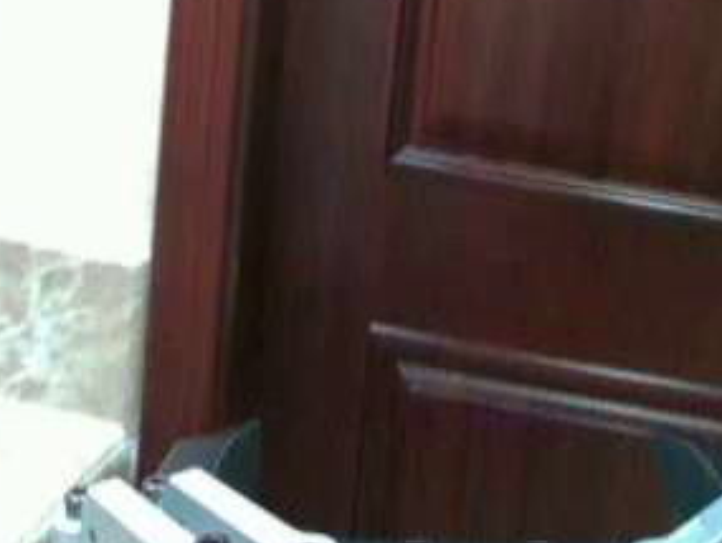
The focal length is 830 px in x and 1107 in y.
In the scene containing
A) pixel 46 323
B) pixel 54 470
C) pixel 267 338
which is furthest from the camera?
pixel 267 338

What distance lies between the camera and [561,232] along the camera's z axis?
80.4 centimetres

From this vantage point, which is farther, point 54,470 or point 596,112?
point 596,112

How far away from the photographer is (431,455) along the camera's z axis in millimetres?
846

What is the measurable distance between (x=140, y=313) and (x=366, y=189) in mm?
229

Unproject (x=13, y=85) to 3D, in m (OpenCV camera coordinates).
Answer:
(-0.314, -0.129, 0.765)

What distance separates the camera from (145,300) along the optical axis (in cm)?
75.3

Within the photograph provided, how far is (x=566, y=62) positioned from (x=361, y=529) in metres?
0.408

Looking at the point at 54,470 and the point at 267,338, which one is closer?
the point at 54,470

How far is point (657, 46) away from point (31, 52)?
23.10 inches

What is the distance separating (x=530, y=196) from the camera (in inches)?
31.64

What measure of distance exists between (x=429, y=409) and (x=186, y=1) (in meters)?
0.377

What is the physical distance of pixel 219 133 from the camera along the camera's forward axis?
28.32 inches

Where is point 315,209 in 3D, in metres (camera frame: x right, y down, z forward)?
(-0.043, -0.049, 0.829)

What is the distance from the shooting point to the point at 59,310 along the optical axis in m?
0.763

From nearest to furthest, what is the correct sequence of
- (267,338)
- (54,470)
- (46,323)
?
(54,470) < (46,323) < (267,338)

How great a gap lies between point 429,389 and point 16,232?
403mm

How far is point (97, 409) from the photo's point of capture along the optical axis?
2.524 feet

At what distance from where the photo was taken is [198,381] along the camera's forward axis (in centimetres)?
74.6

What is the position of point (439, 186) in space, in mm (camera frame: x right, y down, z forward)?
(80, -65, 813)

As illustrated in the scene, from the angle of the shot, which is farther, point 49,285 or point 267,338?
point 267,338

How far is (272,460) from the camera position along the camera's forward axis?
0.864 meters

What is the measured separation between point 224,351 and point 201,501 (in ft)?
1.997
